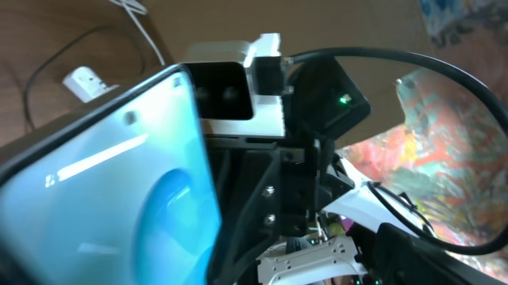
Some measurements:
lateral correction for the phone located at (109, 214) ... left
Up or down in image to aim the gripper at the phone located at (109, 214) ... up
